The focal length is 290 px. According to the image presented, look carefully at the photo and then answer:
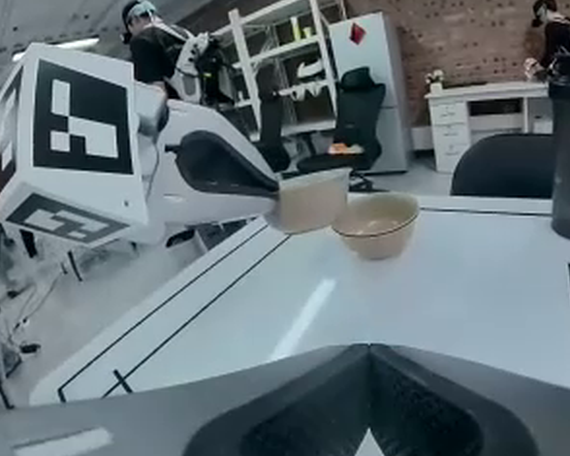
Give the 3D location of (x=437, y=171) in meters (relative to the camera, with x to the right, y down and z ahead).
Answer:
(1.412, -0.521, 2.472)

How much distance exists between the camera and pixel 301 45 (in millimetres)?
2460

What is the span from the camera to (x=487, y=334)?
8.33 inches

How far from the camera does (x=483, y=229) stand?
331mm

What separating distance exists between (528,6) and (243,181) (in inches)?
123.45

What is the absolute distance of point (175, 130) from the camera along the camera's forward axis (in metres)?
0.20

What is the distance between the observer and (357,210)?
0.42m

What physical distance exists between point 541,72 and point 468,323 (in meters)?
2.85

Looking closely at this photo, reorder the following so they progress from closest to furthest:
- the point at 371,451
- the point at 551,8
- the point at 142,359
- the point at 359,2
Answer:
the point at 371,451, the point at 142,359, the point at 551,8, the point at 359,2

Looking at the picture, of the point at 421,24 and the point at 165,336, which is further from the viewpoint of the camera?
the point at 421,24

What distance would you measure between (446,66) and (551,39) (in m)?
1.05

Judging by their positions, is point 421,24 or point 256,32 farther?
point 256,32

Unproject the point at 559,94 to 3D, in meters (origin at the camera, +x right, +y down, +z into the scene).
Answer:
(0.266, -0.133, 0.191)

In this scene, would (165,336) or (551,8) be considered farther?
(551,8)

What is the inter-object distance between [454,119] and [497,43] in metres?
0.93

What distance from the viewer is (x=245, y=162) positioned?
239mm

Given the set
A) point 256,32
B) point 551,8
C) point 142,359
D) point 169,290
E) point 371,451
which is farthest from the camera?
point 256,32

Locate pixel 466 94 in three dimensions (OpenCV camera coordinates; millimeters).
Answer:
(1457, -1114, 1959)

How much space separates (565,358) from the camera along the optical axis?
15.6cm

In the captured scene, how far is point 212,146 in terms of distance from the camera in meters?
0.23

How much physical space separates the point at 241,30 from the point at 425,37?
6.192 feet

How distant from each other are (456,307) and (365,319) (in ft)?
0.30

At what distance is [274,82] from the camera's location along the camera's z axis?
339.3 cm
